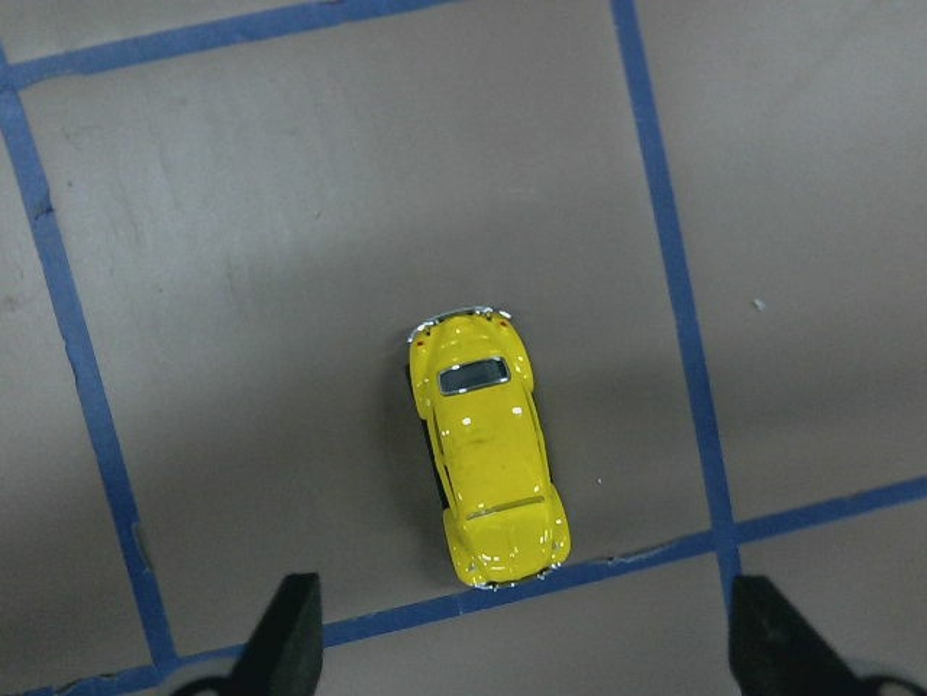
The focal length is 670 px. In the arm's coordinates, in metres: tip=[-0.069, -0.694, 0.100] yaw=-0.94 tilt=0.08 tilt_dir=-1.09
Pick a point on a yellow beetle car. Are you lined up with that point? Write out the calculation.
Yellow beetle car: at (471, 377)
Where the gripper would land: (486, 489)
Gap right in the image: about -0.004 m
Gap up in the image: about 0.039 m
Image right, in the arm's axes = (cos(yaw), sin(yaw)) = (cos(-0.94), sin(-0.94)) = (0.590, -0.808)
Image up, in the arm's axes = (-sin(yaw), cos(yaw)) = (0.808, 0.590)
Move = gap right * image right + gap up * image up = -0.004 * (0.590, -0.808) + 0.039 * (0.808, 0.590) = (0.029, 0.026) m
New position = tip + move = (-0.069, -0.694) + (0.029, 0.026) = (-0.040, -0.668) m
Distance to move = sqrt(0.029^2 + 0.026^2) = 0.039 m
Lined up (within 0.02 m)? 0.039 >= 0.02, so no
